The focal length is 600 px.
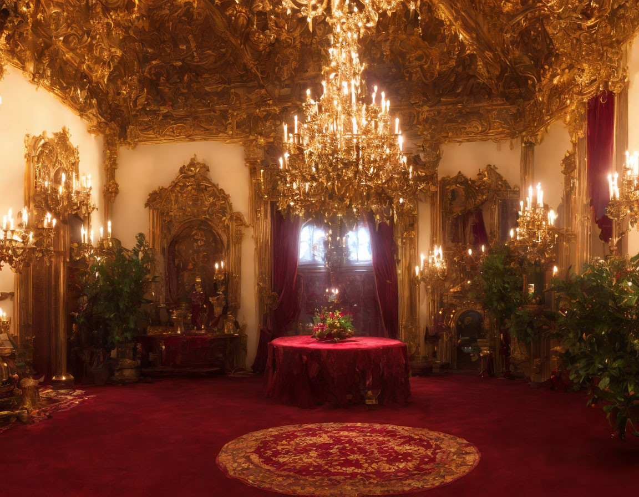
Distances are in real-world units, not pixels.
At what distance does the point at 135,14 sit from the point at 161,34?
1.09 m

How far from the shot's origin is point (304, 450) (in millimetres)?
5758

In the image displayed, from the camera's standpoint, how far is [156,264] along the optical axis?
11586 mm

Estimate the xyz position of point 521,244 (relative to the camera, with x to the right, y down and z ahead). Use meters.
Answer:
(2.80, -0.05, 8.27)

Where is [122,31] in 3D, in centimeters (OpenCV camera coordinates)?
(-331, -363, 1002)

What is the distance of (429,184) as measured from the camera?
36.6 feet

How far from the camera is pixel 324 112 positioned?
6703 mm

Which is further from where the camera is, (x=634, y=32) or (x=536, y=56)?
(x=536, y=56)

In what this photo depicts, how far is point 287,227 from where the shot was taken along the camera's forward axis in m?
11.5

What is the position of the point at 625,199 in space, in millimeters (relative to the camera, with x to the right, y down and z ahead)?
(2862, -454, 5590)

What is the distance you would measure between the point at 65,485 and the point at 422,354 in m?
7.59

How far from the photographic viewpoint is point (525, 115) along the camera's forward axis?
432 inches

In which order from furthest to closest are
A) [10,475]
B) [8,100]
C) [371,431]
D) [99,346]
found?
[99,346] → [8,100] → [371,431] → [10,475]

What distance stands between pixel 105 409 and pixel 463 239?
686cm

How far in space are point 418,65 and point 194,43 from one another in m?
4.10

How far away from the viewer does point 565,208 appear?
9.52 meters

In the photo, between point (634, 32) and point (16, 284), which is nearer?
point (634, 32)

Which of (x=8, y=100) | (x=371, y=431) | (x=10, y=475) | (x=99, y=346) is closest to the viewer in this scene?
(x=10, y=475)

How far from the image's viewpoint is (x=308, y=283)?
11680 mm

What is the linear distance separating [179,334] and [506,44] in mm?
7573

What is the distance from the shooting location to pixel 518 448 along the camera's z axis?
5.75 metres

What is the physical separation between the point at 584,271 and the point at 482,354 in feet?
12.7
